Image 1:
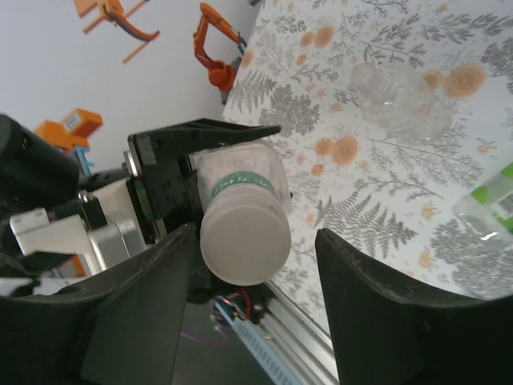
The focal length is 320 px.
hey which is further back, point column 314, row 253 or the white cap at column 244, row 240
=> point column 314, row 253
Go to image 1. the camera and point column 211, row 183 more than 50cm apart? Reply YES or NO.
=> NO
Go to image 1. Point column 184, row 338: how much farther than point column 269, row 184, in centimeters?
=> 52.8
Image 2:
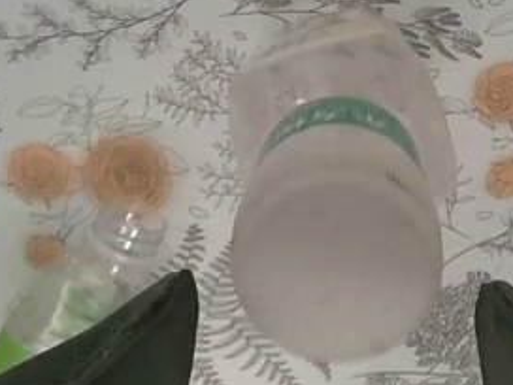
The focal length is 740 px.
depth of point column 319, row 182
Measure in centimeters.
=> 13.0
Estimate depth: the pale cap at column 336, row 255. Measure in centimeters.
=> 13.1
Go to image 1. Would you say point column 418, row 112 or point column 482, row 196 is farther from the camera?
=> point column 418, row 112
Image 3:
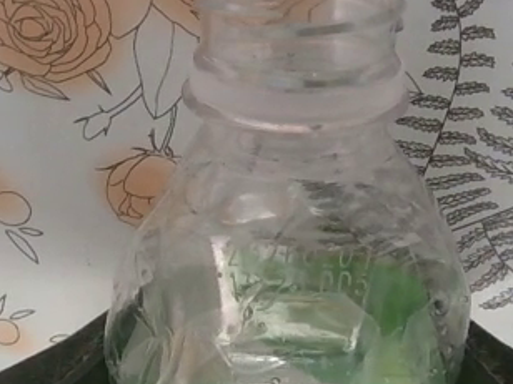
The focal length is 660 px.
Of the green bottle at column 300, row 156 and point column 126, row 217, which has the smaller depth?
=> green bottle at column 300, row 156
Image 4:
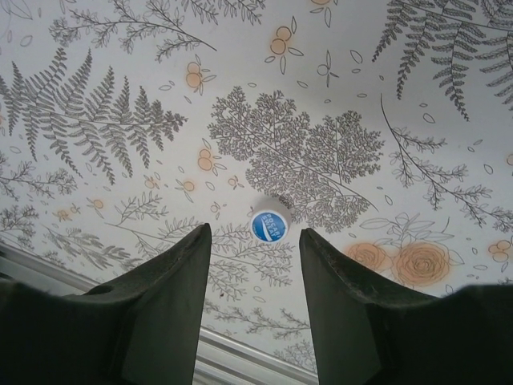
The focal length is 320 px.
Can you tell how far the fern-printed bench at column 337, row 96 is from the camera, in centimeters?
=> 20.1
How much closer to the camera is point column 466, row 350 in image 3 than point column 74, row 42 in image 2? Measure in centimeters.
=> 22.8
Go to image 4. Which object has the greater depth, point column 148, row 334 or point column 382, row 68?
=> point column 382, row 68
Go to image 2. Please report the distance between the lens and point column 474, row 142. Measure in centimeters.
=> 32.7
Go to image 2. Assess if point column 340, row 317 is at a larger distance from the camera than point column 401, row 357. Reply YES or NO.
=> NO
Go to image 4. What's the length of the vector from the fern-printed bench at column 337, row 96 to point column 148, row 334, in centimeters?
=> 17.8
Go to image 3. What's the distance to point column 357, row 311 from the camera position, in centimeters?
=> 9.9
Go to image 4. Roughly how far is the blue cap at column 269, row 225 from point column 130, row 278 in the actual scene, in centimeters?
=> 15.2
